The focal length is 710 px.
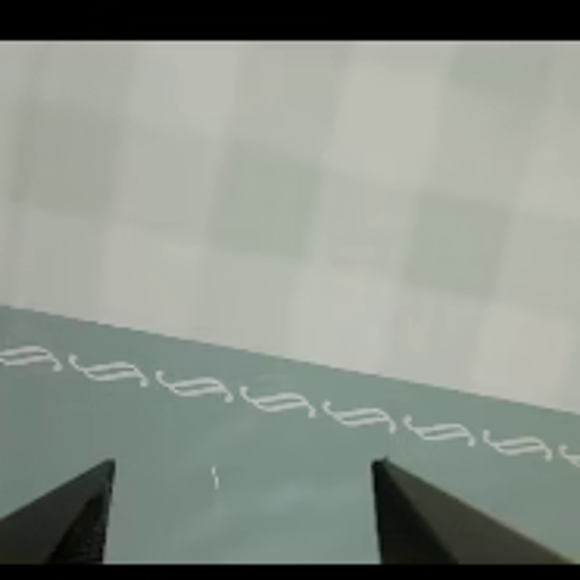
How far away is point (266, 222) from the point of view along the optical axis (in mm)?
294

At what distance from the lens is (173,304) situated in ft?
0.958

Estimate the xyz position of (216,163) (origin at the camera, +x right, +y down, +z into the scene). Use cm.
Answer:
(-3.0, -5.1, 29.0)

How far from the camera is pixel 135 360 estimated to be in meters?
0.291

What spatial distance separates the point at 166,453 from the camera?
0.969 ft

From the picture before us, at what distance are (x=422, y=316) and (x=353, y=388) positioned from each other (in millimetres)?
42

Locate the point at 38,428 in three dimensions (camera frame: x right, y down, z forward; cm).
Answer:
(-10.4, 5.8, 28.8)

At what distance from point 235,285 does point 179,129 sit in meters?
0.066

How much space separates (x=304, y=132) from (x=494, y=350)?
0.400 ft

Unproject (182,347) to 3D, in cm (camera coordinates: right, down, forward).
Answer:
(-4.5, 2.4, 29.4)

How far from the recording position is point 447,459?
0.311 meters

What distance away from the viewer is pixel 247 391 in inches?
11.74

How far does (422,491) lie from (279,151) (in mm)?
164

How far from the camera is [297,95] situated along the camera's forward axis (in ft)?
0.956

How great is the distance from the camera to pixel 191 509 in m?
0.298

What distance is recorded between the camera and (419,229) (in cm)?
30.2

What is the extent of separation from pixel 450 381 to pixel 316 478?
7.1cm

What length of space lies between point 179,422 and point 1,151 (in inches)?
5.12
